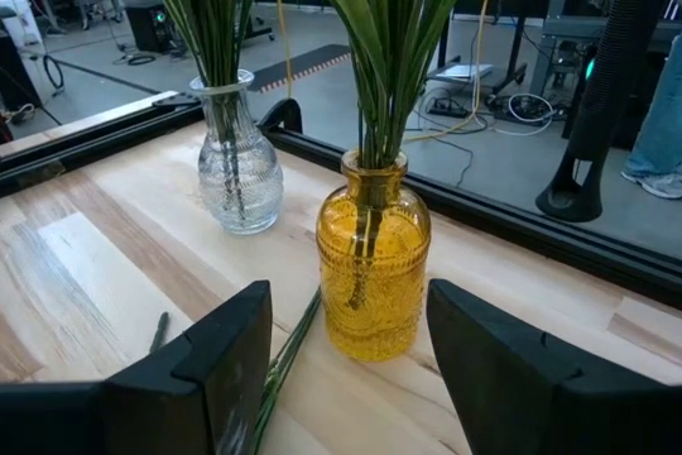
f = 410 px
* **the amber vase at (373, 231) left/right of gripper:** right
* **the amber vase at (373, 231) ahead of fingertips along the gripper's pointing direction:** 0.10 m
